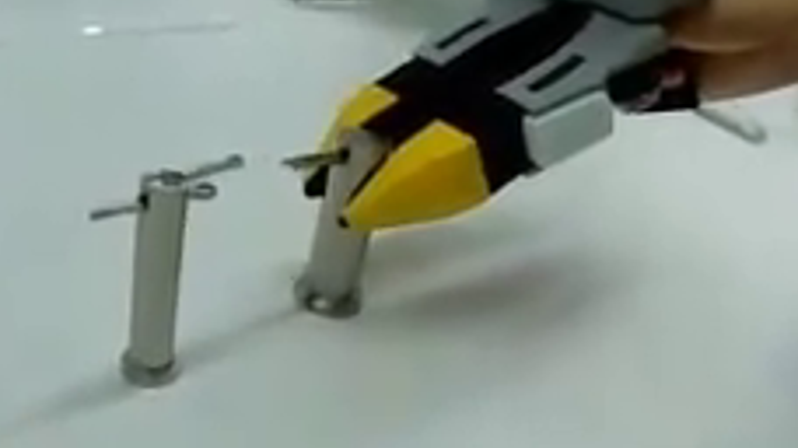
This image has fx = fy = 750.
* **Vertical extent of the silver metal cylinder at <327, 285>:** 61 millimetres.
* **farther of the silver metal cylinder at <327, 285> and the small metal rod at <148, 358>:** The silver metal cylinder.
